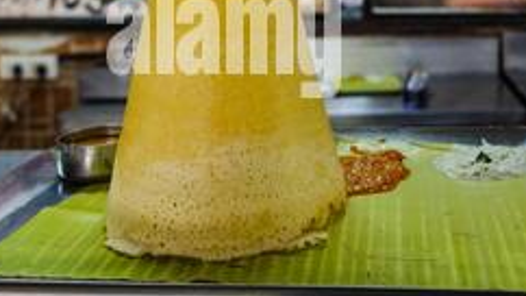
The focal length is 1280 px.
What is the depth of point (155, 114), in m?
0.78
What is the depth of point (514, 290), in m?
0.70
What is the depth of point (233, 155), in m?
0.77
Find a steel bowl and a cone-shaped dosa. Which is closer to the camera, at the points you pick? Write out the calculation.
Steel bowl: pixel (88, 153), depth ≈ 91.5 cm
Cone-shaped dosa: pixel (224, 107), depth ≈ 76.9 cm
Depths: 76.9 < 91.5
Answer: cone-shaped dosa
